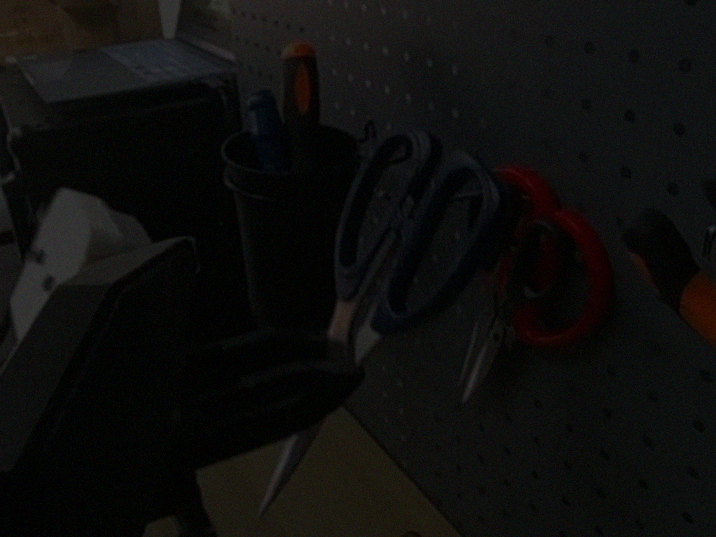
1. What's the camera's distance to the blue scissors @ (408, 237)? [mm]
about 304 millimeters
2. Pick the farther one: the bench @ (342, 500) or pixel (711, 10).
the bench @ (342, 500)
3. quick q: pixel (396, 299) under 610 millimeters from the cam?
yes
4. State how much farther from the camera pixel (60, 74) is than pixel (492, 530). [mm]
about 439 millimeters
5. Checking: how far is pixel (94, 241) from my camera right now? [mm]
about 235 millimeters
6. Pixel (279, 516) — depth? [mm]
about 571 millimeters
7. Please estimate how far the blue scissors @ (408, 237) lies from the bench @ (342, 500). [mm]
about 331 millimeters
